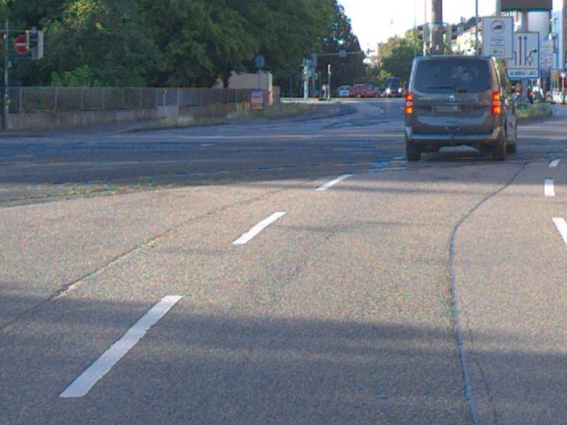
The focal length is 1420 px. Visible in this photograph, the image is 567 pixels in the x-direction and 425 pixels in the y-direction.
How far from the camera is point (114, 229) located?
1384 centimetres

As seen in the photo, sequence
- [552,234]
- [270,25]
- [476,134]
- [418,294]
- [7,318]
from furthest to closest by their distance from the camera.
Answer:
[270,25]
[476,134]
[552,234]
[418,294]
[7,318]

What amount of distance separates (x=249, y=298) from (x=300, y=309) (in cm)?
59

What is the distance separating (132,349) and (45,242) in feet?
16.3

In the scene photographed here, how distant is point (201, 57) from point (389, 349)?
61.0 m

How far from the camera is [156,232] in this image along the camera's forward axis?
13.5 metres

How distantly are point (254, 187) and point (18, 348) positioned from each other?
1049 cm

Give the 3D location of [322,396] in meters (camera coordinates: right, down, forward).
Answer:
(0.19, 0.83, 6.86)

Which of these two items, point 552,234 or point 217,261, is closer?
point 217,261

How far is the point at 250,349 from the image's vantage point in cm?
810

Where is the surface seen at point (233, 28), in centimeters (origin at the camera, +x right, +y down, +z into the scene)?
(-244, -865, 7048)

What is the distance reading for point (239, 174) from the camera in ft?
69.7

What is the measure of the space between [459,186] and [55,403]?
41.4 ft

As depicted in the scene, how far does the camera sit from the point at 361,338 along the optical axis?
8371 mm

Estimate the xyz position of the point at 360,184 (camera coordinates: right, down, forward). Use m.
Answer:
(1.04, -0.36, 19.29)

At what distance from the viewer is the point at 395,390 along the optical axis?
6.91 meters

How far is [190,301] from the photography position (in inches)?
376

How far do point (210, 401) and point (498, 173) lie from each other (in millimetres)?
15199

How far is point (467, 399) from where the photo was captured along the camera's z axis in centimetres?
677

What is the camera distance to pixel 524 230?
13736 millimetres

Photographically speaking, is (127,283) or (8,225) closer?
(127,283)

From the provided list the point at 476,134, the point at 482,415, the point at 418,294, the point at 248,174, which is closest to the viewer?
the point at 482,415

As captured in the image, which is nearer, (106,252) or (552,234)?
(106,252)
